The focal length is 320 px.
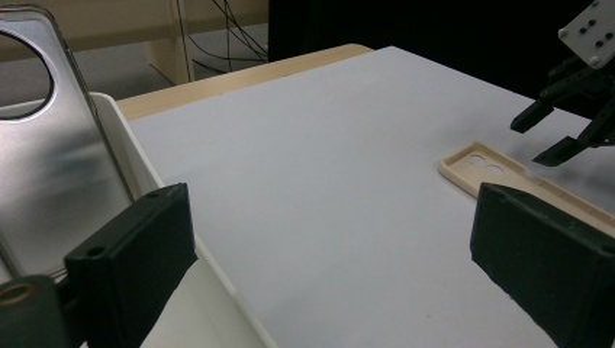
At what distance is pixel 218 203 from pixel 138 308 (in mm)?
222

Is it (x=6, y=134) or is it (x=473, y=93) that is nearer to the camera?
(x=6, y=134)

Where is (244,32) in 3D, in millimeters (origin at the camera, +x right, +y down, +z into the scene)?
(-355, -801, 1772)

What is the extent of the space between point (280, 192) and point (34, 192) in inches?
7.12

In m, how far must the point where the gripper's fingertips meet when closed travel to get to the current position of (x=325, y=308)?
0.136

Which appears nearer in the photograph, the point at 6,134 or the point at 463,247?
the point at 6,134

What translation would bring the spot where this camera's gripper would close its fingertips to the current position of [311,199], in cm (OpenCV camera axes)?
(-0.6, 1.6, 18.6)

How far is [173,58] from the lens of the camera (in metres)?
1.695

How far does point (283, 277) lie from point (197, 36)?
2.386 meters

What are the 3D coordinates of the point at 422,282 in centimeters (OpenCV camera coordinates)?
(8.9, 8.3, 24.1)

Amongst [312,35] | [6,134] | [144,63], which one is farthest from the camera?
[144,63]

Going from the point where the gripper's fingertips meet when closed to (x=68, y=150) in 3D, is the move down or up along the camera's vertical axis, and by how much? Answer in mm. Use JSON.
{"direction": "up", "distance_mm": 23}

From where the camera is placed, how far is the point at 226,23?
1.636m

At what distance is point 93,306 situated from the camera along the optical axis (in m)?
0.060

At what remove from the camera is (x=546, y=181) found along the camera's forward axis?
331 millimetres

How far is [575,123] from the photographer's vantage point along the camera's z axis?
438mm

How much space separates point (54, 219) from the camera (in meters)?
0.206

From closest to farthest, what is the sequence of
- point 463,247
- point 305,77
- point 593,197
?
point 463,247
point 593,197
point 305,77

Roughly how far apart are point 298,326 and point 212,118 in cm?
27.4

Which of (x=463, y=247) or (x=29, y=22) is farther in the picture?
(x=463, y=247)

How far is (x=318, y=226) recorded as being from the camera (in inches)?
10.79

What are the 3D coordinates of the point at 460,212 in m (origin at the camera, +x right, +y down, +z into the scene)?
(0.148, 0.037, 0.303)

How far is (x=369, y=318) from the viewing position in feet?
0.707

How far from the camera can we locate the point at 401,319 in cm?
21.7

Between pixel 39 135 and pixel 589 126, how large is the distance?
44.5cm

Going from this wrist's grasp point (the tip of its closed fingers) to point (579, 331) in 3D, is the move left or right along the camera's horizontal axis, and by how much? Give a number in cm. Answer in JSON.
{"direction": "right", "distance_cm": 4.4}

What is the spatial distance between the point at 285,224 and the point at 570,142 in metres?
0.290
